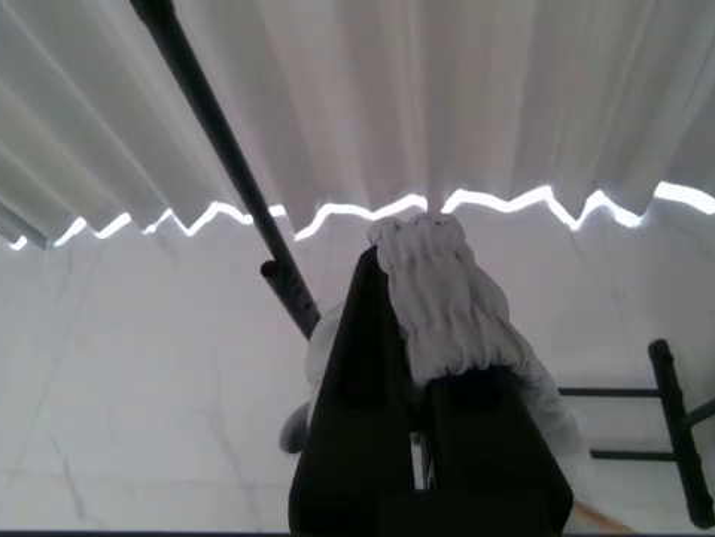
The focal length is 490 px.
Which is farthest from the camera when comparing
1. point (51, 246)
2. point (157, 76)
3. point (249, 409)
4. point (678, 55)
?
point (51, 246)

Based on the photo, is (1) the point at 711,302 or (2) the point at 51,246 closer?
(1) the point at 711,302

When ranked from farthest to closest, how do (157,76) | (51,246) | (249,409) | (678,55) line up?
(51,246), (249,409), (157,76), (678,55)

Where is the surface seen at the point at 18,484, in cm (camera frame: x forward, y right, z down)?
(128.3, -90.7, 57.8)

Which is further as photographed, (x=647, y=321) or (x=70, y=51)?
(x=647, y=321)

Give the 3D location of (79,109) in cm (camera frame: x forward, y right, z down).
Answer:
(121.9, -70.3, -40.3)

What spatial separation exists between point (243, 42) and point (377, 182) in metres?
0.534

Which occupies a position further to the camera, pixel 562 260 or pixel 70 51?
pixel 562 260

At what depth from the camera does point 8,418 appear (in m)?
1.383

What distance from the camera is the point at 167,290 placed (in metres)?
1.504

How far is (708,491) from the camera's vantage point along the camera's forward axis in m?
1.020

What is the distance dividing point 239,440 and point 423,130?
0.919m

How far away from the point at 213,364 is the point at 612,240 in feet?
3.864

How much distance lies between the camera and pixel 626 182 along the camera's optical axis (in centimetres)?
130.8

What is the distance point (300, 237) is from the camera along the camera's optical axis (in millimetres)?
1514

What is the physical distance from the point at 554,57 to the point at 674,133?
370mm

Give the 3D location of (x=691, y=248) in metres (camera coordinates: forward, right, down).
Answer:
(1.307, 0.915, -0.055)

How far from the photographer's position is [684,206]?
1.371m

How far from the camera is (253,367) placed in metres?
1.336

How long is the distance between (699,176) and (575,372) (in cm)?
64.6

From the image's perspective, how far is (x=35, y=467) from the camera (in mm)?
1301

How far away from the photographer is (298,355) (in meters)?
1.331

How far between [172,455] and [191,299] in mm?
453
